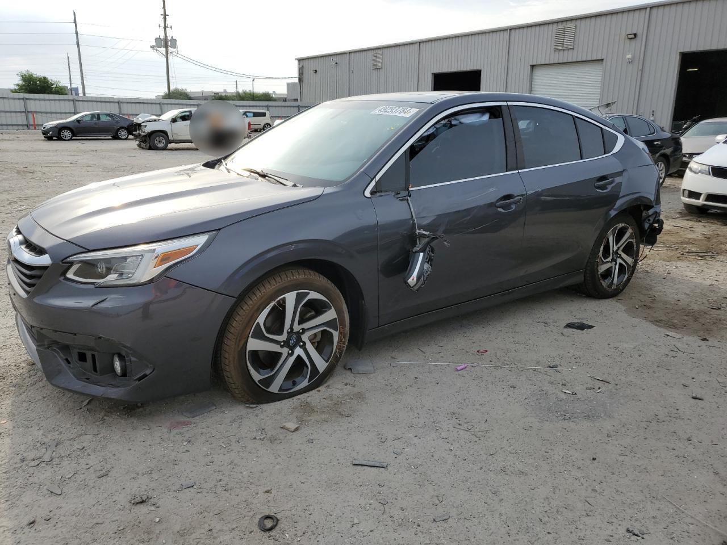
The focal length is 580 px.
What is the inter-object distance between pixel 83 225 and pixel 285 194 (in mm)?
1049

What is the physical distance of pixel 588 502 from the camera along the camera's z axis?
2.47m

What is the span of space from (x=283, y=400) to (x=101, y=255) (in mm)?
1227

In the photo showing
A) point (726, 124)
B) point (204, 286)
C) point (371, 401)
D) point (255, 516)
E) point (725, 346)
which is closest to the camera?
point (255, 516)

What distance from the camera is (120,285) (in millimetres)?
2680

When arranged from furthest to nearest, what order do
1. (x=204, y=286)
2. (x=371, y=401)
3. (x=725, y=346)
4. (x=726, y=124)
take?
1. (x=726, y=124)
2. (x=725, y=346)
3. (x=371, y=401)
4. (x=204, y=286)

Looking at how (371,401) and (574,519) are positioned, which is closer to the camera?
(574,519)

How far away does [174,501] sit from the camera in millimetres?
2438

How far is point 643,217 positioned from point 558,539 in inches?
142

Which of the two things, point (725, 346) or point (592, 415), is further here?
point (725, 346)

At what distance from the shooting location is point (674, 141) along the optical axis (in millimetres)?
13125

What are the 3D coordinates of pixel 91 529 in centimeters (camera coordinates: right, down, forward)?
(-106, 101, 227)

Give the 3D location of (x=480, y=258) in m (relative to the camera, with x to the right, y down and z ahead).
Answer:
(0.79, -0.09, 3.90)

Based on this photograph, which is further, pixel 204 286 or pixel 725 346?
pixel 725 346

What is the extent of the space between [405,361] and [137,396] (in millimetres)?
1703

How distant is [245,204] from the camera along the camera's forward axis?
3084 millimetres

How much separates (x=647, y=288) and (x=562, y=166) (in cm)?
188

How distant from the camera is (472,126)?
3.94 m

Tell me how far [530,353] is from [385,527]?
2.03m

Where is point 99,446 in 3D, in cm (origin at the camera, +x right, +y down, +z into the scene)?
(-127, 84, 279)

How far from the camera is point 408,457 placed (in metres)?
2.76

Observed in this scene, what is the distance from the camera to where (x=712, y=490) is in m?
2.57

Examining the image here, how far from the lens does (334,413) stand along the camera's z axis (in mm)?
3143
